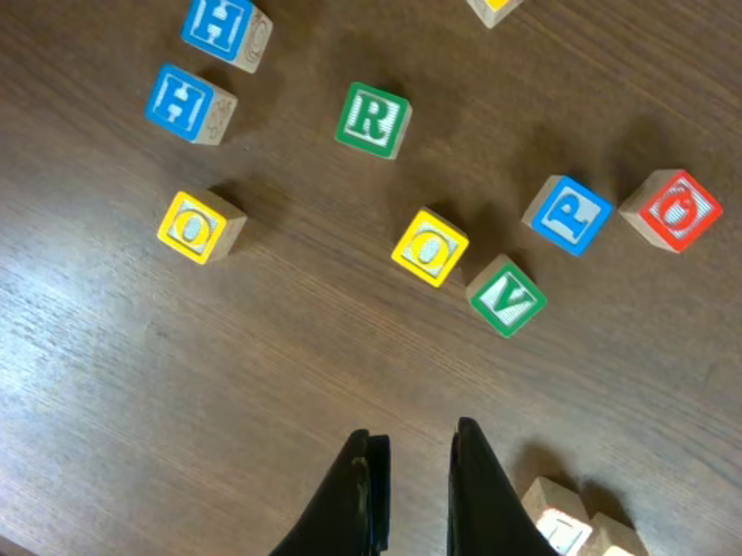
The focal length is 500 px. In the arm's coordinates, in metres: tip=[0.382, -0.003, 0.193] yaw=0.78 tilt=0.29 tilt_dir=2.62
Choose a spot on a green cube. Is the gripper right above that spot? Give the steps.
Green cube: pixel (509, 300)
Going straight down, the gripper lands at: (425, 285)
Gap right in the picture: about 0.044 m
Gap up in the picture: about -0.007 m
Picture right, in the arm's axes = (cos(yaw), sin(yaw)) = (cos(0.78), sin(0.78)) = (0.711, 0.703)
Picture up, in the arm's axes = (-sin(yaw), cos(yaw)) = (-0.703, 0.711)
Move = gap right * picture right + gap up * picture up = 0.044 * (0.711, 0.703) + (-0.007) * (-0.703, 0.711) = (0.036, 0.026) m
Target = tip + move = (0.382, -0.003) + (0.036, 0.026) = (0.418, 0.023) m
Distance to move = sqrt(0.036^2 + 0.026^2) = 0.044 m
Lined up (within 0.02 m)? 0.044 >= 0.02, so no
